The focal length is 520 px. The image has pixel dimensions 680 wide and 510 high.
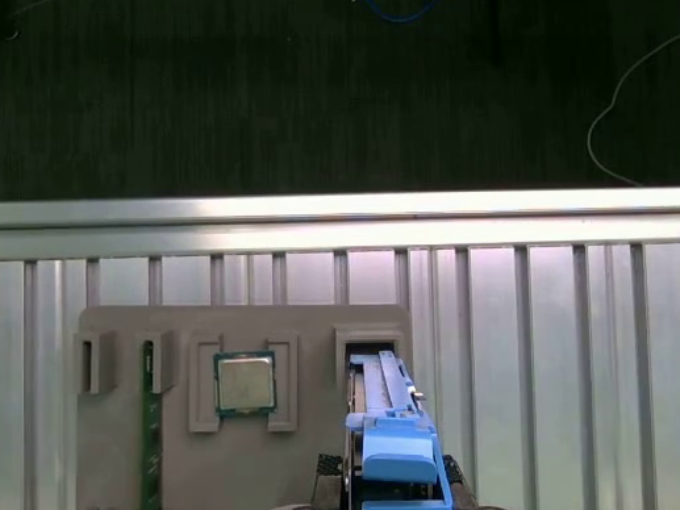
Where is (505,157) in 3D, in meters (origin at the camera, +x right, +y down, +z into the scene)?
(0.378, -0.224, 1.170)

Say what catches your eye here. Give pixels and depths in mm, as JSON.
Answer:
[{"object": "processor chip", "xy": [245, 384], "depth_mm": 313}, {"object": "memory stick", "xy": [149, 443], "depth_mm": 307}]

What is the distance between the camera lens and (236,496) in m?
0.321

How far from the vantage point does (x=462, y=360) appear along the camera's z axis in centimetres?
33.5

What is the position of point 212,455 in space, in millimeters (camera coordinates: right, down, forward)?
(-78, 123, 322)

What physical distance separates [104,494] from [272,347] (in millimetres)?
138

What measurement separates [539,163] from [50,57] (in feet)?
3.699

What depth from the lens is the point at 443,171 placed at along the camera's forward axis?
1.167 meters

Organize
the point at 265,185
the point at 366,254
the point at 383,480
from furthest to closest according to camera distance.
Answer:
the point at 265,185
the point at 366,254
the point at 383,480

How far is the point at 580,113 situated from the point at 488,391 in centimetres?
104.7

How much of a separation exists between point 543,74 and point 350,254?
1048mm

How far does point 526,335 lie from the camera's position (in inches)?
13.26

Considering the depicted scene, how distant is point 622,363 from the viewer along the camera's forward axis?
1.100 feet

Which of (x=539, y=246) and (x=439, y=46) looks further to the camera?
(x=439, y=46)

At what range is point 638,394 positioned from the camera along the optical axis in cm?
33.4

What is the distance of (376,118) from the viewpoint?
1168mm

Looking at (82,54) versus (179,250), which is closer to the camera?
(179,250)

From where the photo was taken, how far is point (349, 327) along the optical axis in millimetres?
320
